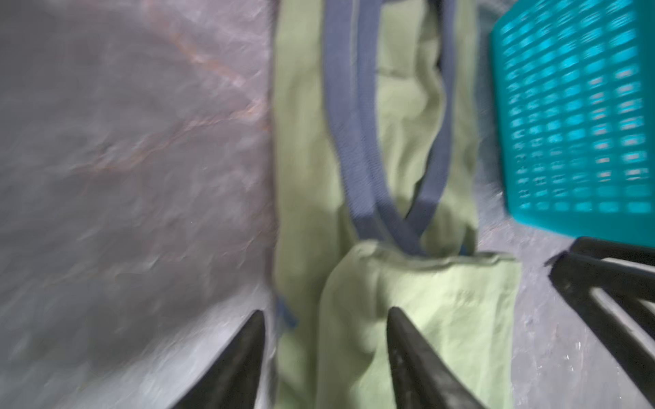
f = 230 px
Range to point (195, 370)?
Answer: 9.9 centimeters
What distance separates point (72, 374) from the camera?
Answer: 8.1 centimeters
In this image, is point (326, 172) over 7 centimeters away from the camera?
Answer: yes
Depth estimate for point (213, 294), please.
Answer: 10.5 centimeters
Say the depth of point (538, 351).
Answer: 26.2 centimeters
